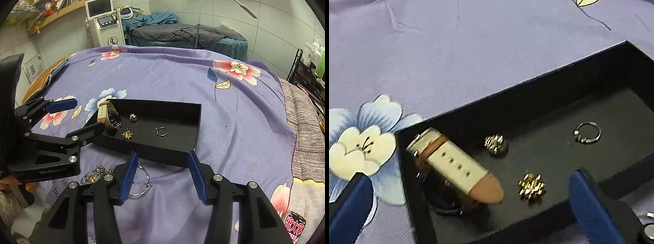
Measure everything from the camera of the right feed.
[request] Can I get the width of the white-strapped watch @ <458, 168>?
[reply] My estimate is 0.018 m.
